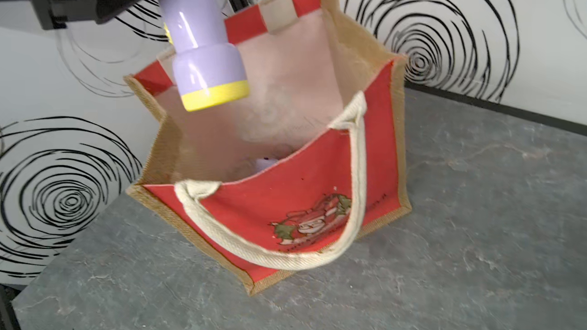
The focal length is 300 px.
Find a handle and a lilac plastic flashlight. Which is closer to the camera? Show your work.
Handle: at (193, 190), depth ≈ 22.6 cm
Lilac plastic flashlight: at (208, 62), depth ≈ 19.4 cm
Comparison: 19.4 < 22.6
Closer to the camera: lilac plastic flashlight
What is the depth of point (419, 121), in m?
0.504
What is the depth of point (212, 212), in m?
0.246
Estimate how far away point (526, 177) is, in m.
0.403
